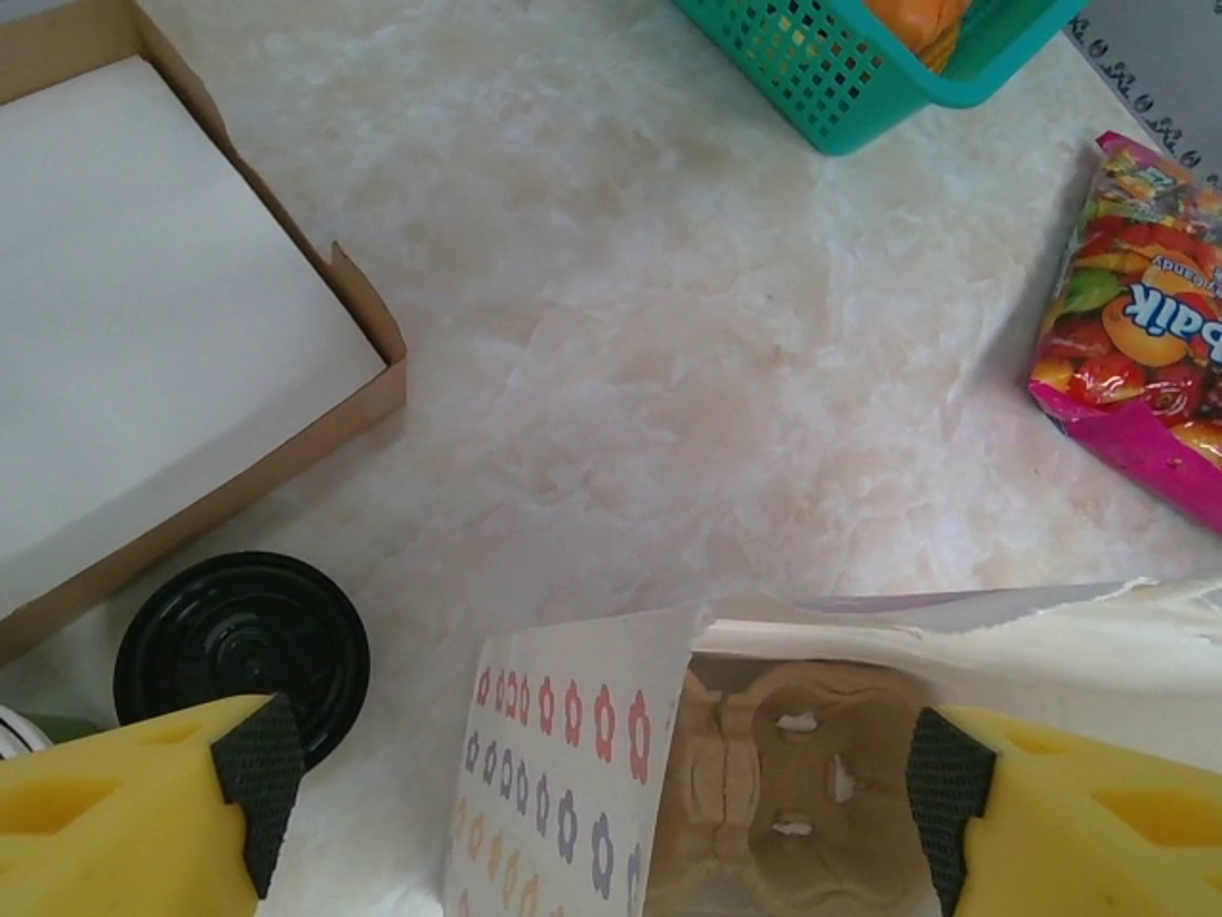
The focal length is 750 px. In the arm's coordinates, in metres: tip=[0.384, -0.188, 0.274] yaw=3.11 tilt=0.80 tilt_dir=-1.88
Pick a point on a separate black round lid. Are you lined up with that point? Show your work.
Separate black round lid: pixel (243, 648)
Spot straight below the gripper: (445, 710)
Error right in the picture: about -0.084 m
Error up in the picture: about 0.023 m
Picture right, in the arm's axes = (cos(yaw), sin(yaw)) = (cos(3.11), sin(3.11)) = (-1.000, 0.032)
Picture up, in the arm's axes = (-sin(yaw), cos(yaw)) = (-0.032, -1.000)
Move = error right * picture right + error up * picture up = -0.084 * (-1.000, 0.032) + 0.023 * (-0.032, -1.000) = (0.083, -0.026) m
New position = tip + move = (0.384, -0.188) + (0.083, -0.026) = (0.467, -0.214) m
Distance to move = sqrt(0.083^2 + (-0.026)^2) = 0.087 m
Lined up (within 0.02 m)? 0.087 >= 0.02, so no
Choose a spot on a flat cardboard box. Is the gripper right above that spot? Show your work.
Flat cardboard box: pixel (170, 327)
Spot straight below the gripper: (445, 710)
Error right in the picture: about -0.129 m
Error up in the picture: about 0.154 m
Picture right, in the arm's axes = (cos(yaw), sin(yaw)) = (cos(3.11), sin(3.11)) = (-1.000, 0.032)
Picture up, in the arm's axes = (-sin(yaw), cos(yaw)) = (-0.032, -1.000)
Move = error right * picture right + error up * picture up = -0.129 * (-1.000, 0.032) + 0.154 * (-0.032, -1.000) = (0.124, -0.158) m
New position = tip + move = (0.384, -0.188) + (0.124, -0.158) = (0.508, -0.346) m
Distance to move = sqrt(0.124^2 + (-0.158)^2) = 0.201 m
Lined up (within 0.02 m)? 0.201 >= 0.02, so no
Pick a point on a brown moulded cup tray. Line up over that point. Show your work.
Brown moulded cup tray: pixel (774, 786)
Spot straight below the gripper: (445, 710)
Error right in the picture: about 0.149 m
Error up in the picture: about -0.032 m
Picture right, in the arm's axes = (cos(yaw), sin(yaw)) = (cos(3.11), sin(3.11)) = (-1.000, 0.032)
Picture up, in the arm's axes = (-sin(yaw), cos(yaw)) = (-0.032, -1.000)
Move = error right * picture right + error up * picture up = 0.149 * (-1.000, 0.032) + (-0.032) * (-0.032, -1.000) = (-0.148, 0.037) m
New position = tip + move = (0.384, -0.188) + (-0.148, 0.037) = (0.236, -0.151) m
Distance to move = sqrt((-0.148)^2 + 0.037^2) = 0.153 m
Lined up already (within 0.02 m)? 0.153 >= 0.02, so no
